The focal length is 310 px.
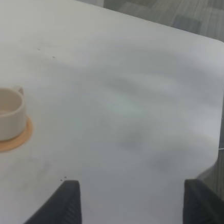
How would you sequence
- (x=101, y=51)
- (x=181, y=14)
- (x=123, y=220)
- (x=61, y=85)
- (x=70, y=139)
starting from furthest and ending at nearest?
(x=181, y=14), (x=101, y=51), (x=61, y=85), (x=70, y=139), (x=123, y=220)

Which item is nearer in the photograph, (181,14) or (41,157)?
(41,157)

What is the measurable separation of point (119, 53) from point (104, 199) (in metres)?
0.31

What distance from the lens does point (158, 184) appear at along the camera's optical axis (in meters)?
0.34

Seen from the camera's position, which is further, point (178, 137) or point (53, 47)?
point (53, 47)

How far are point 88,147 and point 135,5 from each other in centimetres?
197.4

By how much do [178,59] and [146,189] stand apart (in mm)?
316

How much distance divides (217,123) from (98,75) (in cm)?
19.2

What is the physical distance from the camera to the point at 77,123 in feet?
1.28

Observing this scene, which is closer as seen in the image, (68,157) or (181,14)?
(68,157)

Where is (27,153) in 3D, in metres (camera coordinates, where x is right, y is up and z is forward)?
(-0.090, -0.045, 0.339)

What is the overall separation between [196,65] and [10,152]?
37.5 centimetres

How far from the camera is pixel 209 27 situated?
211.5 centimetres

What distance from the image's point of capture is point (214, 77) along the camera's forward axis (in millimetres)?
545

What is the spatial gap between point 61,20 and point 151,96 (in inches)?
10.57

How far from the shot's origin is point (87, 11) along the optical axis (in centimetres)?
67.3

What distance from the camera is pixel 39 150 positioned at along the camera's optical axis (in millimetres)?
345

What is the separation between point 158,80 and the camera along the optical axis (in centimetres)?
50.6

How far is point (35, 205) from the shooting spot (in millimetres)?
293

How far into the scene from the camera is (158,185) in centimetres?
33.4

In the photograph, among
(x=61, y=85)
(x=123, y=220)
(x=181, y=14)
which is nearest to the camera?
(x=123, y=220)

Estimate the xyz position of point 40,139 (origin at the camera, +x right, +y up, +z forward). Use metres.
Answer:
(-0.081, -0.031, 0.360)

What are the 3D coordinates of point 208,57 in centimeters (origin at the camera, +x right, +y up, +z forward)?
(19.0, 10.8, 60.4)
